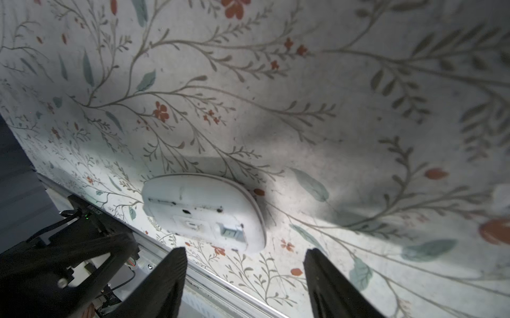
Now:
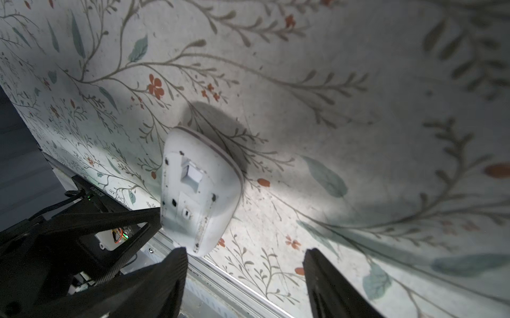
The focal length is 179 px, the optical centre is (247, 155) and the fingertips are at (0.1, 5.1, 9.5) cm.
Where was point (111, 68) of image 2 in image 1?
[119, 96]
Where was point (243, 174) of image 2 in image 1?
[240, 185]
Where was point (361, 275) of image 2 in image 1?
[347, 269]
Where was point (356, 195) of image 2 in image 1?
[336, 198]
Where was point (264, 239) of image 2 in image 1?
[261, 245]
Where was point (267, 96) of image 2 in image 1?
[259, 120]
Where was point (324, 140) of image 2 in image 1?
[307, 155]
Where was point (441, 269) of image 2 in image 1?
[408, 257]
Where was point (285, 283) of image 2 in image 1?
[283, 286]
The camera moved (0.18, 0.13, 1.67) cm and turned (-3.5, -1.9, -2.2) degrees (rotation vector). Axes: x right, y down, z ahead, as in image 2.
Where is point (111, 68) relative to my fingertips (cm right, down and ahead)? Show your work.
Match in image 1: (119, 96)
Lens distortion: small
Without the rotation = (119, 96) rotated by (3.5, 1.9, 2.2) degrees = (128, 80)
Parallax in x = 128 - 111 = 17 px
Pixels from centre = 128 - 247 = -119 px
Depth = (focal length · move right - pixels from centre · move ahead) / parallax = (179 · 0.18 - (-119) · 1.67) / 17 = (32.22 - (-198.73)) / 17 = 230.95 / 17 = 13.6 cm
Right of the camera ≈ -10.4 cm
Down from the camera ≈ -6.2 cm
Offset = (right, down, depth) - fingertips = (-10.4, -6.2, 13.6) - (0.1, 5.1, 9.5) = (-10.5, -11.3, 4.1) cm
Between the fingers? no
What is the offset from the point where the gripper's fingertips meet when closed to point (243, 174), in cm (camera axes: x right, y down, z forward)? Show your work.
Match in image 1: (240, 185)
Lens distortion: small
Without the rotation = (240, 185) rotated by (3.5, 1.9, 2.2) degrees = (245, 174)
Parallax in x = 245 - 243 = 2 px, too small to triangulate
Depth by eye ≈ 11.5 cm
Right of the camera = (x - centre x) · depth / focal length = (243 - 247) · 11.5 / 179 = -0.3 cm
Down from the camera = (y - centre y) · depth / focal length = (174 - 155) · 11.5 / 179 = 1.2 cm
Offset = (right, down, depth) - fingertips = (-0.3, 1.2, 11.5) - (0.1, 5.1, 9.5) = (-0.4, -3.9, 2.0) cm
Between the fingers? no
